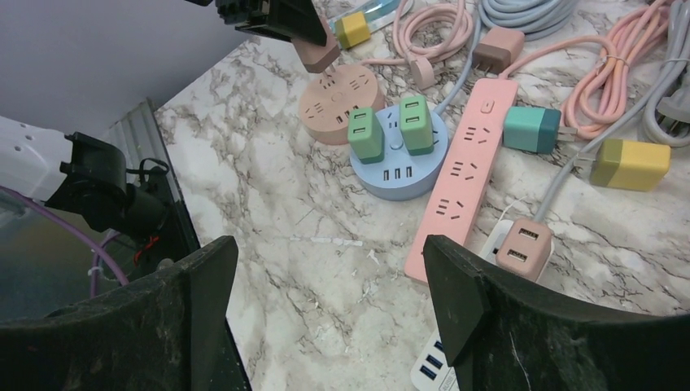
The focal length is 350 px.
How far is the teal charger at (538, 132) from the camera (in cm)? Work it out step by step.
True size ~ 4.3 cm
Edges: (537, 152), (541, 107)
Size in pixels = sqrt((541 - 537)**2 + (152 - 107)**2) = 45 px
Depth = focal length * true size / size in pixels = 350 * 4.3 / 45 = 33.4 cm
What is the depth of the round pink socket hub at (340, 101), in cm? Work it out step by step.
True size ~ 11.1 cm
Edges: (307, 132), (371, 72)
Size in pixels = sqrt((371 - 307)**2 + (132 - 72)**2) = 88 px
Depth = focal length * true size / size in pixels = 350 * 11.1 / 88 = 44.1 cm
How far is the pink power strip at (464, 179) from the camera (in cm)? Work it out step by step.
True size ~ 4.4 cm
Edges: (441, 171), (485, 188)
Size in pixels = sqrt((485 - 441)**2 + (188 - 171)**2) = 47 px
Depth = focal length * true size / size in pixels = 350 * 4.4 / 47 = 32.8 cm
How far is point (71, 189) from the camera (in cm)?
37.5
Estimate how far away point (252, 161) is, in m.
0.490
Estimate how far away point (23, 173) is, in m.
0.341
